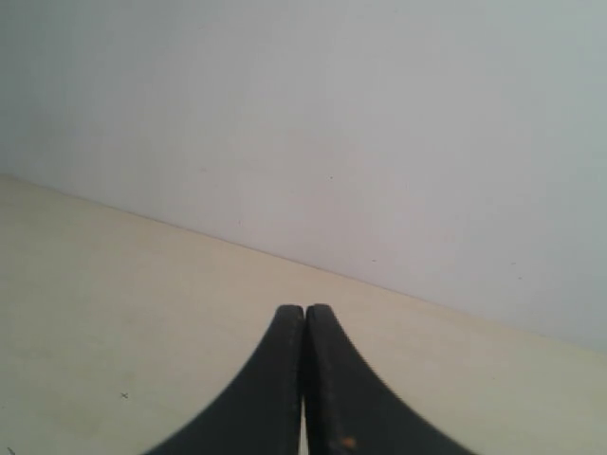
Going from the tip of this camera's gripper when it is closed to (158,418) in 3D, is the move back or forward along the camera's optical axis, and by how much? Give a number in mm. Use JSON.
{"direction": "forward", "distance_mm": 343}

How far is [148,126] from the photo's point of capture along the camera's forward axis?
2.674ft

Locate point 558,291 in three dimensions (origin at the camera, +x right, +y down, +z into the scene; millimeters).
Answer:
(365, 117, 674)

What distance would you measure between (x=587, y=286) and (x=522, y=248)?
100mm

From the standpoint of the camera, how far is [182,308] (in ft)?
2.07

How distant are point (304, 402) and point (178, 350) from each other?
48.9cm

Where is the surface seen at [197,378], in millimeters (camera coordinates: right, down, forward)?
(-115, 187, 518)

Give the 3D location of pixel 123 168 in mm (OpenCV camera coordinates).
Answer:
(-328, -76, 863)

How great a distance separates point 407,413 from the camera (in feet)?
0.24

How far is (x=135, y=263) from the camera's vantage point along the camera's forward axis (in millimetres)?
722

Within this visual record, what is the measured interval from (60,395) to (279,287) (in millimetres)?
326

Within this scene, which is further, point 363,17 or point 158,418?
point 363,17

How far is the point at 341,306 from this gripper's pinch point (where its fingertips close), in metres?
0.58

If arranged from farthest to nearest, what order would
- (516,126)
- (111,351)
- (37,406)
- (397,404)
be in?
1. (516,126)
2. (111,351)
3. (37,406)
4. (397,404)

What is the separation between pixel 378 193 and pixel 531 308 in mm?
279

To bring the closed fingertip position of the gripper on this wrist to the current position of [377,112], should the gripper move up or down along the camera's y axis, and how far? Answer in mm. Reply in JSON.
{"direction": "up", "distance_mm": 174}

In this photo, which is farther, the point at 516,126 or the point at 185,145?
the point at 185,145

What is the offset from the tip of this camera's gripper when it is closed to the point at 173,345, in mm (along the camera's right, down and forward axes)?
(-156, 129, 441)

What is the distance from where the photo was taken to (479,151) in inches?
25.44

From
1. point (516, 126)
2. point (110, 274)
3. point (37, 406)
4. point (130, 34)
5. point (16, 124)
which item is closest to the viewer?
point (37, 406)

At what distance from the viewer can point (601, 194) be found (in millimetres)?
614

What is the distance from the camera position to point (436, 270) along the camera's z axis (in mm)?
725

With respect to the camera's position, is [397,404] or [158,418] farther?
[158,418]

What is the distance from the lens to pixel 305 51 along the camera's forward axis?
2.231ft

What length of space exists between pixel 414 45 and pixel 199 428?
637mm

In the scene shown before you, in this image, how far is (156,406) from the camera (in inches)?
18.76

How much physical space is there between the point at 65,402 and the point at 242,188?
41.9 centimetres
